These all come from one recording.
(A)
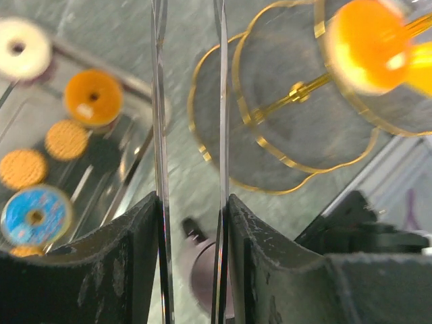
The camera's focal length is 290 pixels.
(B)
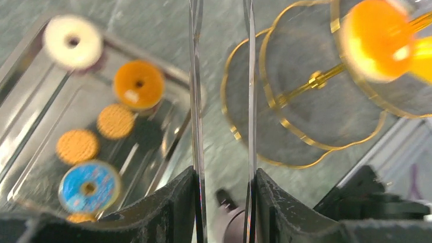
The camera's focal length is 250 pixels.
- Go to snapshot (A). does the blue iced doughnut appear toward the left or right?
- left
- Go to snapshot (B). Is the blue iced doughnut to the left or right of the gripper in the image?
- left
